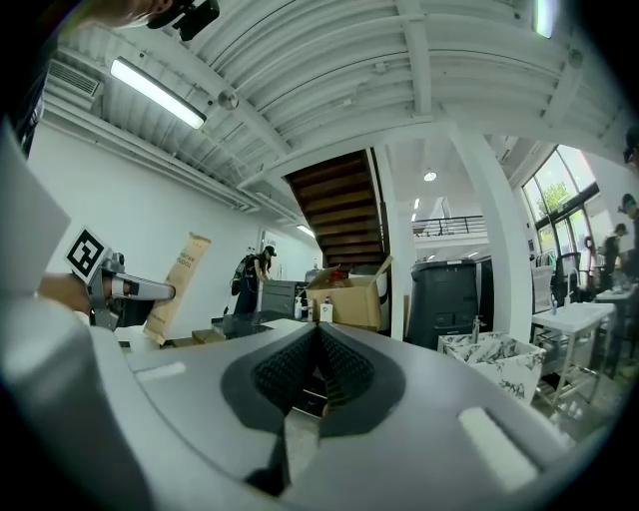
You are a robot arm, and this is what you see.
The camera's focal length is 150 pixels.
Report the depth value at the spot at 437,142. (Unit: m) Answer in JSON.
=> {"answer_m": 3.1}
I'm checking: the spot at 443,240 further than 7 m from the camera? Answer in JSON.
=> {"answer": false}
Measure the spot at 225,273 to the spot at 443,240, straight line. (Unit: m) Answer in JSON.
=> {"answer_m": 7.1}
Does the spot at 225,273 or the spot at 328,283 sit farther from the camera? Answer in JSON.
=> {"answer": "spot at 225,273"}
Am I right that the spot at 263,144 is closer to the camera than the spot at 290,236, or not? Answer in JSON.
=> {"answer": true}
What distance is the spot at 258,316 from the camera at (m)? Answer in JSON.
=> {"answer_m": 1.1}
